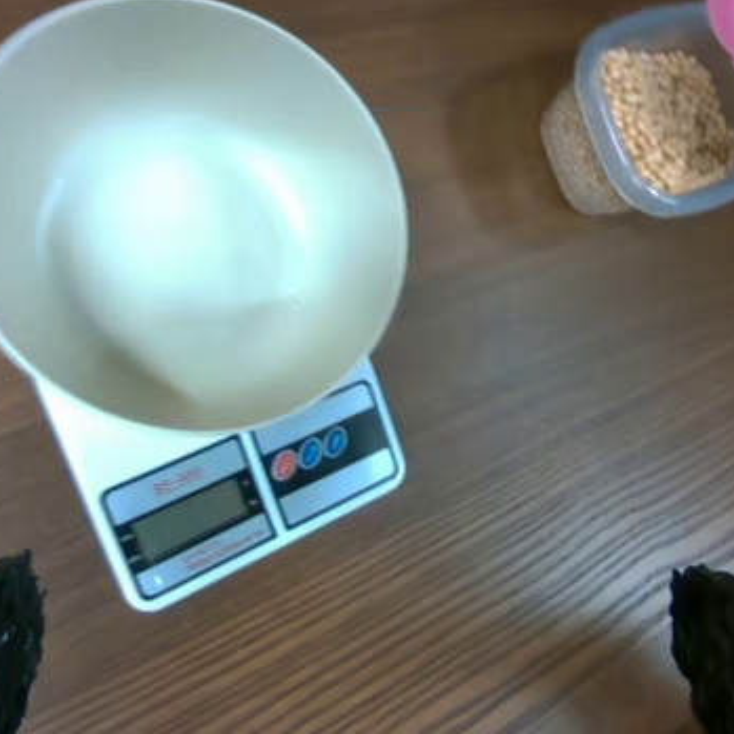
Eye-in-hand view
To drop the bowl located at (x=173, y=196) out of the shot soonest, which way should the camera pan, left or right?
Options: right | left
right
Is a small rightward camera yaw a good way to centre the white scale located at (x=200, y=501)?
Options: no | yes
no
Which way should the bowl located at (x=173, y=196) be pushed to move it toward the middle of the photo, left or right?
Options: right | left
right
